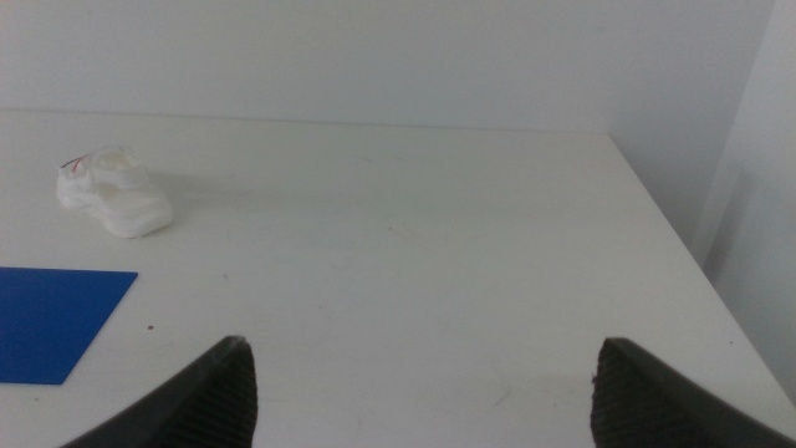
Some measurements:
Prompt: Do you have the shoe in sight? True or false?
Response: true

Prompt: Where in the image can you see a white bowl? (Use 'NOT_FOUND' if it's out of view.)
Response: NOT_FOUND

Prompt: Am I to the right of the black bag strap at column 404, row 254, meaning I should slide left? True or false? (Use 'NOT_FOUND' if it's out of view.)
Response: NOT_FOUND

